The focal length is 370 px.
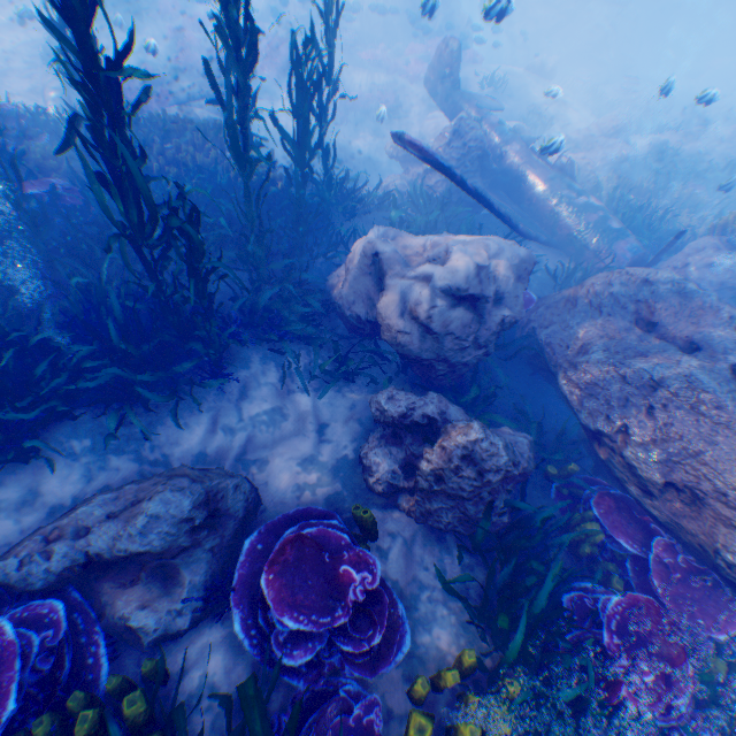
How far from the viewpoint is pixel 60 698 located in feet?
10.3

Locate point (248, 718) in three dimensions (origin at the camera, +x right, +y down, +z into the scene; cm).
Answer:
(-81, 239, 252)

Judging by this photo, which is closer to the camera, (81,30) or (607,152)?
(81,30)

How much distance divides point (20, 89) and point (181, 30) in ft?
27.7

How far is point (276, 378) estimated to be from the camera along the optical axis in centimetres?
643

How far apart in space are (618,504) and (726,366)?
7.42 ft

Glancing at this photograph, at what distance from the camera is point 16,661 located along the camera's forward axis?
282cm

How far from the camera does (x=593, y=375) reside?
5426 mm

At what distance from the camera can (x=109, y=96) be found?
133 inches

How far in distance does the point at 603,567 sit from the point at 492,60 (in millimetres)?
38590

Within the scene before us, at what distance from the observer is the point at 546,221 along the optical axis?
10.5 metres

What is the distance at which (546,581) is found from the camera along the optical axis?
11.8 feet

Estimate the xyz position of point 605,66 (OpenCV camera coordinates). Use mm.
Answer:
(16425, -20880, 25453)

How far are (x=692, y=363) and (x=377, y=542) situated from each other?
470 centimetres

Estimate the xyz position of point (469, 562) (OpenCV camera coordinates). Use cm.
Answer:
(121, 232, 438)

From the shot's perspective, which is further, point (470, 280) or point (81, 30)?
point (470, 280)

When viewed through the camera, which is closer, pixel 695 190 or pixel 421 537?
pixel 421 537

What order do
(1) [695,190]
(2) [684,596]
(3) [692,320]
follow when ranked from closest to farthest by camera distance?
1. (2) [684,596]
2. (3) [692,320]
3. (1) [695,190]

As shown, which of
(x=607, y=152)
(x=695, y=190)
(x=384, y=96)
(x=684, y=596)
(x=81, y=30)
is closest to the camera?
(x=81, y=30)

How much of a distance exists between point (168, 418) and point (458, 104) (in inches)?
551

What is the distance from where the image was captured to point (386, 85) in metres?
19.6

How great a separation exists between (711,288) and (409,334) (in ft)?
28.8

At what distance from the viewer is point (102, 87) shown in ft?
10.9
